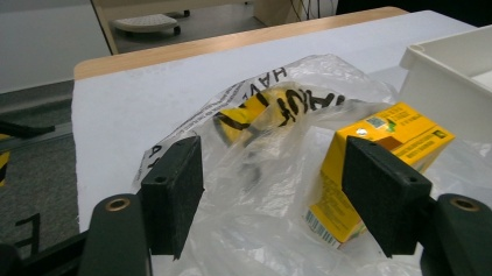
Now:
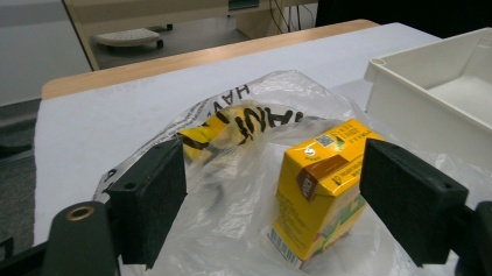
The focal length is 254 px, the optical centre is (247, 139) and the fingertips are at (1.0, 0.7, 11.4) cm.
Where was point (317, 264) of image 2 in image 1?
[352, 248]
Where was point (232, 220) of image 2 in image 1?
[274, 200]
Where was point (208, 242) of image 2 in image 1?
[246, 221]
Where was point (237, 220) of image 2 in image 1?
[279, 200]
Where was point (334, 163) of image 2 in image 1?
[387, 144]
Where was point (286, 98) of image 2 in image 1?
[323, 82]
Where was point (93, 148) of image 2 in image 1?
[129, 127]
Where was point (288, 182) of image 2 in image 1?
[334, 163]
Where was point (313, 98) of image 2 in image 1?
[351, 82]
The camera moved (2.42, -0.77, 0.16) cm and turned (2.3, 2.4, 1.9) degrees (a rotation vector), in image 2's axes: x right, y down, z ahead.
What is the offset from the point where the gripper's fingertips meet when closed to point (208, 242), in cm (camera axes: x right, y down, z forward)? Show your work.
In image 1: (246, 221)
Lens distortion: small
Without the rotation = (246, 221) rotated by (-2.3, -2.4, -1.9) degrees = (238, 233)
Disparity in x = 238 − 208 = 30 px
Pixels from centre = 238 − 247 = -9 px
Depth = (focal length × move right − pixels from centre × move ahead) ÷ disparity = (254 × 2.42 − (-9) × 0.16) ÷ 30 = (614.68 − (-1.44)) ÷ 30 = 616.12 ÷ 30 = 20.5 cm
Right of the camera = (x − centre x) × depth ÷ focal length = (208 − 247) × 20.5 ÷ 254 = -3.1 cm
Down from the camera = (y − centre y) × depth ÷ focal length = (242 − 139) × 20.5 ÷ 254 = 8.3 cm
From the fingertips = (right, down, depth) − fingertips = (-3.1, 8.3, 20.5) − (1.0, 0.7, 11.4) = (-4.1, 7.6, 9.1) cm
Between the fingers? no
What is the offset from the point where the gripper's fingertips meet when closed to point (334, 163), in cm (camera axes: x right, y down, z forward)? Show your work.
In image 1: (387, 144)
Lens distortion: small
Without the rotation = (387, 144) rotated by (-2.3, -2.4, -1.9) degrees = (374, 150)
Disparity in x = 374 − 334 = 40 px
Pixels from centre = 374 − 247 = 127 px
Depth = (focal length × move right − pixels from centre × move ahead) ÷ disparity = (254 × 2.42 − 127 × 0.16) ÷ 40 = (614.68 − 20.32) ÷ 40 = 594.36 ÷ 40 = 14.9 cm
Right of the camera = (x − centre x) × depth ÷ focal length = (334 − 247) × 14.9 ÷ 254 = 5.1 cm
Down from the camera = (y − centre y) × depth ÷ focal length = (163 − 139) × 14.9 ÷ 254 = 1.4 cm
From the fingertips = (right, down, depth) − fingertips = (5.1, 1.4, 14.9) − (1.0, 0.7, 11.4) = (4.1, 0.7, 3.5) cm
Between the fingers? no
